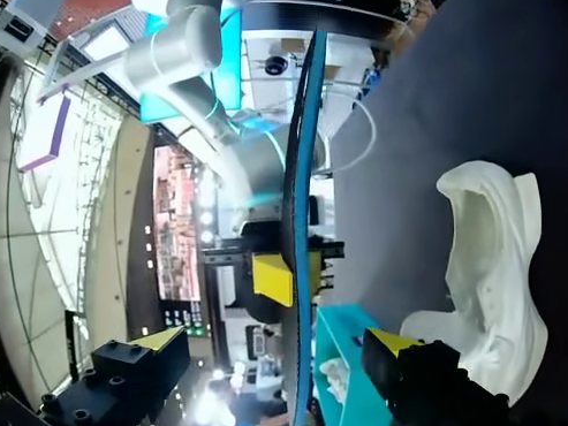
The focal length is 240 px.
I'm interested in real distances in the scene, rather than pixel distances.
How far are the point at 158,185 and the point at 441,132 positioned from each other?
6.67 meters

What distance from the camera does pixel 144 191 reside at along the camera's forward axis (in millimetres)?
5627

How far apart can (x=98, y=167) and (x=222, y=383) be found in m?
6.75

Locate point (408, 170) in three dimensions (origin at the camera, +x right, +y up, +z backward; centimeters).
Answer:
(25.6, 9.2, -45.4)

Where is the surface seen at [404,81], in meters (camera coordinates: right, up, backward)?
(0.254, 0.285, -0.415)

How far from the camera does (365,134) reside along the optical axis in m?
0.66

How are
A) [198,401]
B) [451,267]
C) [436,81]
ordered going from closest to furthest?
[451,267], [436,81], [198,401]

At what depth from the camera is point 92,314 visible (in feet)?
14.55

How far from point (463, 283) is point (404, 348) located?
18.6 cm

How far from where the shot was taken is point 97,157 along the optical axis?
455.2 cm

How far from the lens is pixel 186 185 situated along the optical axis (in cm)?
601.3

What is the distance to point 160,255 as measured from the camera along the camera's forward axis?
19.488 feet

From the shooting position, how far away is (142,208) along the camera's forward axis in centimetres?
559.1

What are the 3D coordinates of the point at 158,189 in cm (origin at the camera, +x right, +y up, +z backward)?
(-334.2, 70.2, -591.0)

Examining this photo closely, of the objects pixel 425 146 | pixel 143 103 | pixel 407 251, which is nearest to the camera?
pixel 425 146

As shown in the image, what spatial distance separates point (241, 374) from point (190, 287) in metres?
2.93

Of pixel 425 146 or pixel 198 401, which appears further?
pixel 198 401

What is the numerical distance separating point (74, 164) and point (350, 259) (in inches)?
232.78

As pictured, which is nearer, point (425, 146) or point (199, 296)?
point (425, 146)

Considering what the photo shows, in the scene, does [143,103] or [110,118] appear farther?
[110,118]

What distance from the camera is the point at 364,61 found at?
1.67m

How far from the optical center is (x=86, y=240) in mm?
4594

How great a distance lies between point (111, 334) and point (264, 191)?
22.348ft
